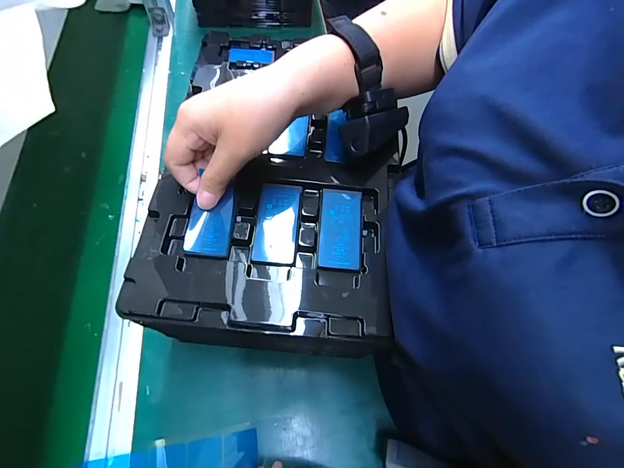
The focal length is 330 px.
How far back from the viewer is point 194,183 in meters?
0.270

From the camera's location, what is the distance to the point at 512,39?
0.169 meters

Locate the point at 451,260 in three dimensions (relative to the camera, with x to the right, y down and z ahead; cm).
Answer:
(7.8, 1.5, 18.2)

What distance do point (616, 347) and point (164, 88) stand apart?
2.158ft

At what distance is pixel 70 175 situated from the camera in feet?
1.567

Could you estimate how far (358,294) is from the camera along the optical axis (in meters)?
0.253

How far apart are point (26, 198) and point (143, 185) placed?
15.1cm

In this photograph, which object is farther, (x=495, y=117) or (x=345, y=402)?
(x=345, y=402)

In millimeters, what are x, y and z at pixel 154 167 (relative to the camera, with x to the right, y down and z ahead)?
(-238, -101, 493)

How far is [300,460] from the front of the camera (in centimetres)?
33.3

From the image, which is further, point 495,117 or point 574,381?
point 495,117

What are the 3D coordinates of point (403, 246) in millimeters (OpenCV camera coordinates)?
(67, 9, 239)

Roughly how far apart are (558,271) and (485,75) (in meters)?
0.107

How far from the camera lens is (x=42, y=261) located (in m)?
0.452

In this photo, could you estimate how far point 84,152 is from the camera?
0.488 m

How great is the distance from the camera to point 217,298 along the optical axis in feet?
0.802

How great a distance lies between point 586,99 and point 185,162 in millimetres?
248

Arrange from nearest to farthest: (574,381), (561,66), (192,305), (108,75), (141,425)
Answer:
(574,381) → (561,66) → (192,305) → (141,425) → (108,75)

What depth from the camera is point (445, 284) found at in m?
0.183

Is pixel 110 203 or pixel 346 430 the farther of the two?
pixel 110 203

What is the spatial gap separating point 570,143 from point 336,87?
168 millimetres

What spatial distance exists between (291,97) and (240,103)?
0.038 m

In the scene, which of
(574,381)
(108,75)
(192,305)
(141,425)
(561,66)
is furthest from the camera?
(108,75)
